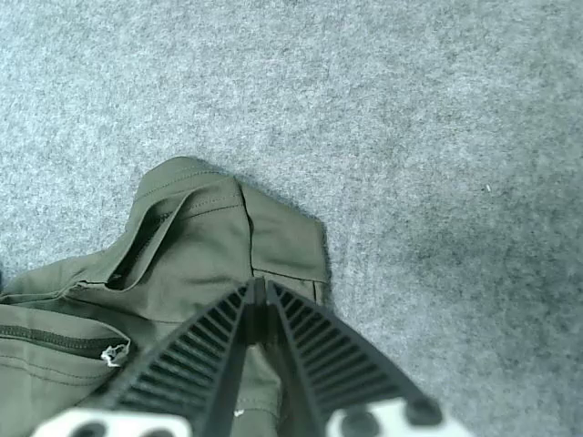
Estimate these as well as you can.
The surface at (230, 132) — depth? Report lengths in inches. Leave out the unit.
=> 10.5
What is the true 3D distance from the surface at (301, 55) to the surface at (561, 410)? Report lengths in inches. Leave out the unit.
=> 9.4
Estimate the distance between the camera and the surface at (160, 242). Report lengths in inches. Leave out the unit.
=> 9.6
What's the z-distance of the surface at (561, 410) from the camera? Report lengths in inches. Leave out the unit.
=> 7.3
